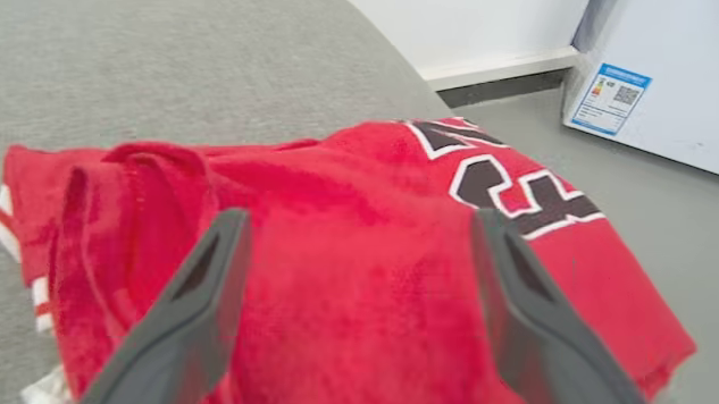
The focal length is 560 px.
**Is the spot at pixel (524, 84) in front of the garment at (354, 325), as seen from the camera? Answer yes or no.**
No.

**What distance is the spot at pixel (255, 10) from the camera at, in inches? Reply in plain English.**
The spot at pixel (255, 10) has a depth from the camera of 13.5 inches.

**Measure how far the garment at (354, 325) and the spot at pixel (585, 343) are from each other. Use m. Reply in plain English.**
The Euclidean distance from the garment at (354, 325) to the spot at pixel (585, 343) measures 0.082 meters.

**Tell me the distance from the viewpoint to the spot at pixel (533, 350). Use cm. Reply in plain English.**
Seen from the camera, the spot at pixel (533, 350) lies at a depth of 7.9 centimeters.

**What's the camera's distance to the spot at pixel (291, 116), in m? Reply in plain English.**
The spot at pixel (291, 116) sits 0.268 meters from the camera.

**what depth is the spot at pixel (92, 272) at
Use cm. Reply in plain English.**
The spot at pixel (92, 272) sits 14.7 centimeters from the camera.

